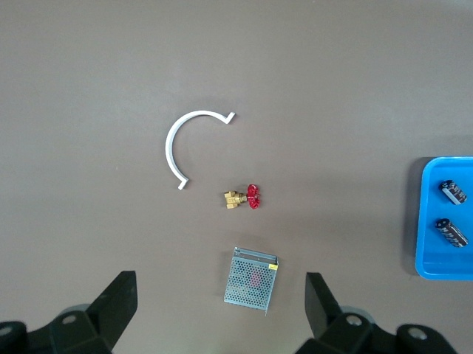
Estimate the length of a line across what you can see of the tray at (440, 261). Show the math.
Physical span ≈ 26.3 cm
Opposite edges: (444, 157), (444, 279)
Span in pixels = 279 - 157 = 122 px
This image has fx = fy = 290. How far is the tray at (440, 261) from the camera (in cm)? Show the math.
Distance = focal length × physical span / span in pixels = 290 × 26.3 / 122 = 62.5 cm
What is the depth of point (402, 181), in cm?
61.2
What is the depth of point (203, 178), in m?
0.636
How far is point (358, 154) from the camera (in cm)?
60.9
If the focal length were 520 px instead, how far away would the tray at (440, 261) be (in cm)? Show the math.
Distance = focal length × physical span / span in pixels = 520 × 26.3 / 122 = 112.1 cm
